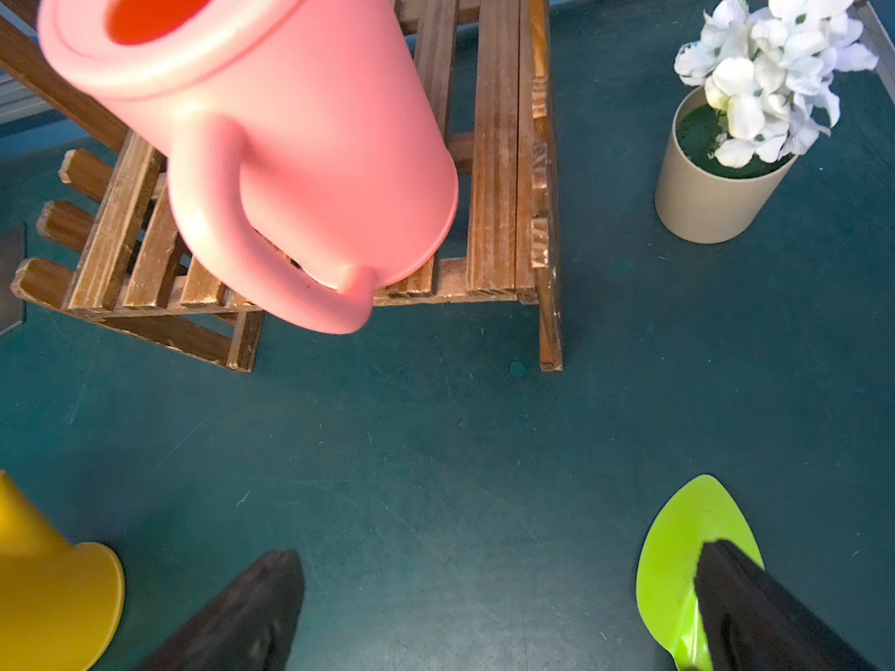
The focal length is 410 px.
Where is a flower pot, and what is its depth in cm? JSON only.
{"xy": [708, 207], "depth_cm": 30.3}
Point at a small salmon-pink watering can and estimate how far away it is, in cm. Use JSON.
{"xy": [273, 93], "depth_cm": 11.2}
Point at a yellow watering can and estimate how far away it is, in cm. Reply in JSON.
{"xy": [4, 618], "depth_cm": 26.6}
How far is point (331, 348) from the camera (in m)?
0.38
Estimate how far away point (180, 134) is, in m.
0.11
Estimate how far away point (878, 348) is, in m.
0.29
